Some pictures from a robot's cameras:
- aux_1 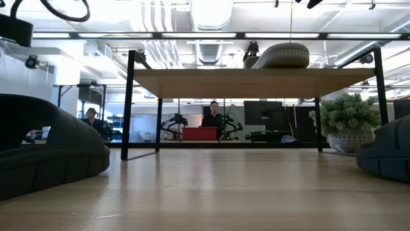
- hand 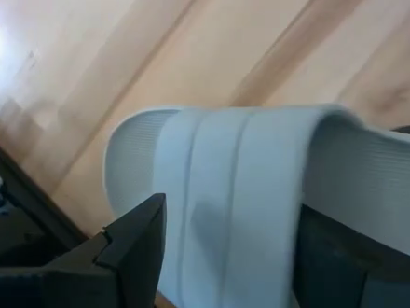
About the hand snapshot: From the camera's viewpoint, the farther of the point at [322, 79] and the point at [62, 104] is the point at [62, 104].
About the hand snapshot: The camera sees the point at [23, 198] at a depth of 0.198 m.
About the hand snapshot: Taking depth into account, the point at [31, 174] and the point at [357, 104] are 0.215 m apart.
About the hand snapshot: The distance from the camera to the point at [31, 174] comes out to 0.210 m.
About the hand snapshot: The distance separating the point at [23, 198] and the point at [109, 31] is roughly 0.126 m.
